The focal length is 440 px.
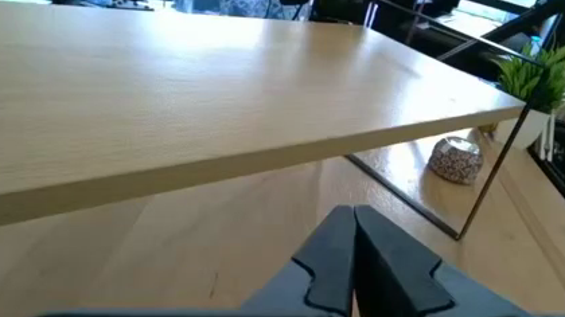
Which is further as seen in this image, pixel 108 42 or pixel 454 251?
pixel 454 251

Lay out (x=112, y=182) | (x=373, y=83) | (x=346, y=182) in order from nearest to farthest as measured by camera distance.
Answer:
(x=112, y=182) < (x=373, y=83) < (x=346, y=182)

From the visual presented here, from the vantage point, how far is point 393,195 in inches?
18.41

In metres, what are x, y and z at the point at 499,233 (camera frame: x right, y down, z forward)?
(0.233, 0.080, 0.453)

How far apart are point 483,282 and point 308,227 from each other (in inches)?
6.40

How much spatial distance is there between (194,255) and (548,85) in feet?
1.934

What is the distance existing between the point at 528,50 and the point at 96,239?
0.671 m

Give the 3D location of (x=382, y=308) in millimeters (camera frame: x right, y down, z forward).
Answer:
(17, 26, 74)

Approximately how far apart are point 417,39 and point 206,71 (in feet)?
3.032

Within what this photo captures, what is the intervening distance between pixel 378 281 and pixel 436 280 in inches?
0.48

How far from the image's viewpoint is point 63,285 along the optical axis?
283 mm

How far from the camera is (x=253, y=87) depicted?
0.817 feet

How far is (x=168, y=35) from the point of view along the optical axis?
0.988 ft

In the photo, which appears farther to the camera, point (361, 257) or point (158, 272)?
point (158, 272)

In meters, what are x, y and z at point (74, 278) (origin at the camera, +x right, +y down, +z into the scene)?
(-0.133, 0.077, 0.289)

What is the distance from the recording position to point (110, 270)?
30.0cm

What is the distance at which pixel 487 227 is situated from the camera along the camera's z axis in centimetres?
45.5

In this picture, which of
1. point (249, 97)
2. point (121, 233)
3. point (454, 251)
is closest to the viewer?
point (249, 97)

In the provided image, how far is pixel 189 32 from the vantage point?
314 millimetres

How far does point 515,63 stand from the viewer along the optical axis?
642mm

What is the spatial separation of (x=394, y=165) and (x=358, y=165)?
0.054 meters

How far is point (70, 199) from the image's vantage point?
0.443 ft

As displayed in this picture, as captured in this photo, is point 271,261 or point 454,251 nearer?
point 271,261
